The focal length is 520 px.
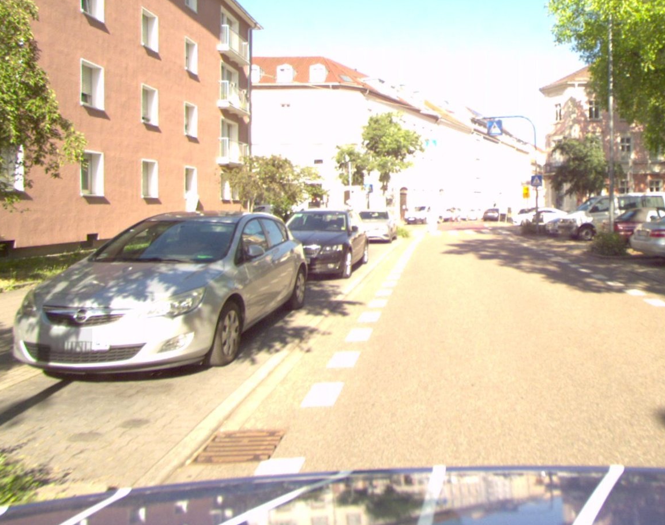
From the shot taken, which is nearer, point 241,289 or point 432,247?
point 241,289

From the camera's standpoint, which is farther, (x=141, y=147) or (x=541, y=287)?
(x=141, y=147)

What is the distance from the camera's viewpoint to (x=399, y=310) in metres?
8.36

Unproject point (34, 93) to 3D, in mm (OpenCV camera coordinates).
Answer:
(-5156, -3087, 10481)

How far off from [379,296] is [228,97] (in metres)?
20.0

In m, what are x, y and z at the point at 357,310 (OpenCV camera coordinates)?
(0.50, 0.76, 8.67)

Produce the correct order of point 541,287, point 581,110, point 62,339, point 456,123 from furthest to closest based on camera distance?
point 456,123
point 581,110
point 541,287
point 62,339

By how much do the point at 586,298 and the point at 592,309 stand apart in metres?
1.05

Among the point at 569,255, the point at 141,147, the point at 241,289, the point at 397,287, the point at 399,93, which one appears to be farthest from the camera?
the point at 399,93

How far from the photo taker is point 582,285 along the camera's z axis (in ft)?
32.6

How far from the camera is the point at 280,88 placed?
150 feet

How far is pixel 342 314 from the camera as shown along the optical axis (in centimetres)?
843

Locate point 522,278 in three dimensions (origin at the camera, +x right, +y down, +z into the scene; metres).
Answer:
(4.16, 0.38, 10.85)

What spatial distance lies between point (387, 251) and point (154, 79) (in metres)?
11.1

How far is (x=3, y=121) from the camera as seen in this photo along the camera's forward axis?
972cm

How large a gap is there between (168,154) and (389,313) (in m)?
16.7

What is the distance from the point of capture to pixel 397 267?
13930 mm

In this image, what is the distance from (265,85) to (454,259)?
35.2 meters

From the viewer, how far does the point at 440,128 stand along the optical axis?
60310mm

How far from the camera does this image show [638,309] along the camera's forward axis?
758cm

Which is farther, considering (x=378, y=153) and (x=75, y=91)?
(x=378, y=153)

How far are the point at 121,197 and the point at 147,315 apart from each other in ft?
51.7

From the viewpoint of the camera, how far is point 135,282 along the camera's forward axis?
5541 millimetres
